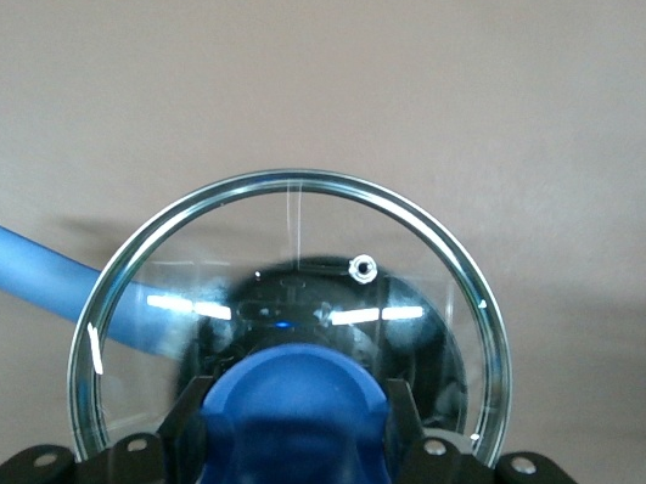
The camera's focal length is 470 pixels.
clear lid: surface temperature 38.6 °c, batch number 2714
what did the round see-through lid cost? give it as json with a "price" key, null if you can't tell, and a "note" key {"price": null, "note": "can't tell the price from the photo"}
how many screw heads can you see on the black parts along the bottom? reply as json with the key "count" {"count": 4}
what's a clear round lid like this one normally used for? it's normally used to cover a pot or pan while cooking so you can still see the food.
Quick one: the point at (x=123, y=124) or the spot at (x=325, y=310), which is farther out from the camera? The point at (x=123, y=124).
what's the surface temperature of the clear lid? the clear lid's surface temperature is 38.6 °c.
